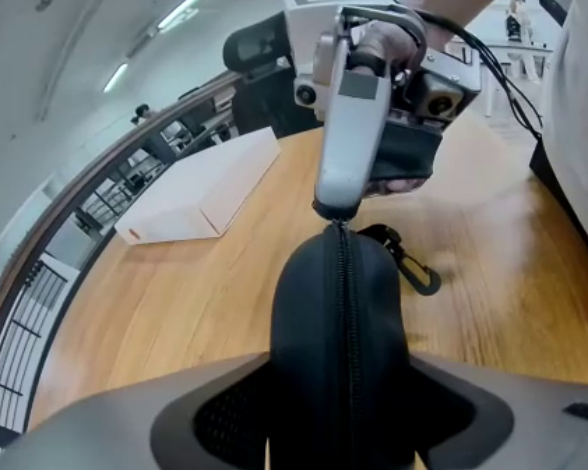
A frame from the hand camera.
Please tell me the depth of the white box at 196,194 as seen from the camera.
Approx. 28.6 centimeters.
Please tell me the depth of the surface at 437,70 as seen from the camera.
Approx. 10.2 centimeters.
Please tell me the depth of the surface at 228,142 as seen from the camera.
Approx. 43.2 centimeters.
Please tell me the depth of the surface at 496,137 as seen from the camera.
Approx. 21.3 centimeters.
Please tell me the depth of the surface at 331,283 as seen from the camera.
Approx. 9.0 centimeters.
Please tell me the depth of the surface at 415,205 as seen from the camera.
Approx. 19.2 centimeters.
